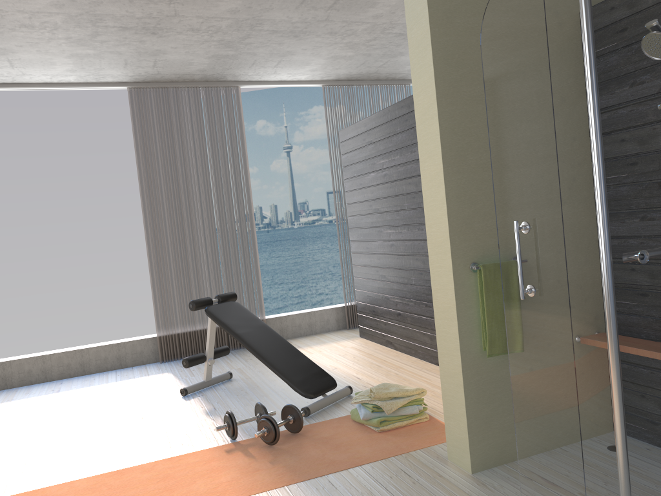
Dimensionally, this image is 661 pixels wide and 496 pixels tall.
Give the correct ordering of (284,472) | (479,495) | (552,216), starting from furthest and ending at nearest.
(284,472) → (479,495) → (552,216)

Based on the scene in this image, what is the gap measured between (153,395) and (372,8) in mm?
3427

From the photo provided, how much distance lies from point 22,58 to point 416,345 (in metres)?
3.94

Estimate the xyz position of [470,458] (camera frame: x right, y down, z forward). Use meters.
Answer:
(0.65, 0.98, 2.65)

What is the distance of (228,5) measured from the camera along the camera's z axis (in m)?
3.90

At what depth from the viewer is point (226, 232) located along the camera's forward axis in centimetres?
592

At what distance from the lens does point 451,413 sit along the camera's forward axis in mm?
2759

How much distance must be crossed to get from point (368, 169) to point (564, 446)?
357 cm

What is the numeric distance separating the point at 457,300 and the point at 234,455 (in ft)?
5.03

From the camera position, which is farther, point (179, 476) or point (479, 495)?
point (179, 476)

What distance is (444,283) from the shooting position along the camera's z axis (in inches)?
106

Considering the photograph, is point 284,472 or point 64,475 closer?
point 284,472

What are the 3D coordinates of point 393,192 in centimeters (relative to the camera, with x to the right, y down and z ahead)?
(54, -48, 492)

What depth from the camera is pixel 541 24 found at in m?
1.97

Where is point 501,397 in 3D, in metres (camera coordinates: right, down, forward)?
(0.81, 0.71, 2.71)

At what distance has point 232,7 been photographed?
3942 mm

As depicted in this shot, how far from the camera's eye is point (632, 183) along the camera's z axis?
73.4 inches

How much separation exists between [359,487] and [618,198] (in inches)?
66.6

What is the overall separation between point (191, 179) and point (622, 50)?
4.62 meters

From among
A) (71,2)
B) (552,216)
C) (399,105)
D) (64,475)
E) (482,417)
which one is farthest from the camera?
(399,105)

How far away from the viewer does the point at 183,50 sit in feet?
15.5

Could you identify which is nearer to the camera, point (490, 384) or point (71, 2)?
point (490, 384)

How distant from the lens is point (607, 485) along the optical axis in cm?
193
